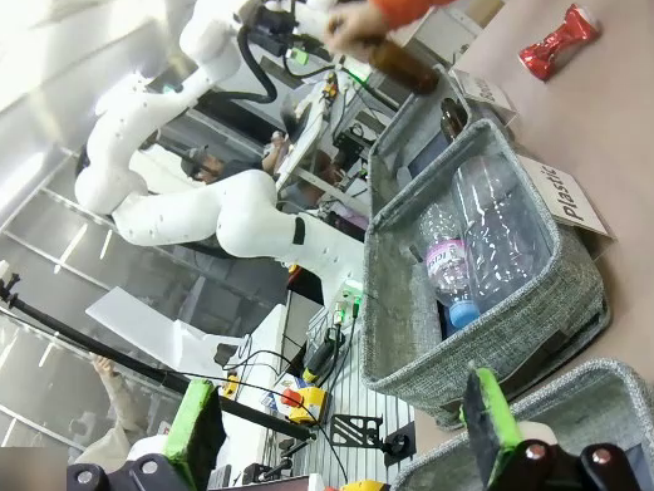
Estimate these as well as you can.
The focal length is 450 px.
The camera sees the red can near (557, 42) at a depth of 20.6in.
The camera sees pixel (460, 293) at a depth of 19.2in.
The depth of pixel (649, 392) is 8.3in.
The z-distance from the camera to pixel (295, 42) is 34.6in.
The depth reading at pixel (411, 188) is 23.2in.
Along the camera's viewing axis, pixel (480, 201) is 19.1in out.
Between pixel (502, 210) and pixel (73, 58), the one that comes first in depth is pixel (502, 210).
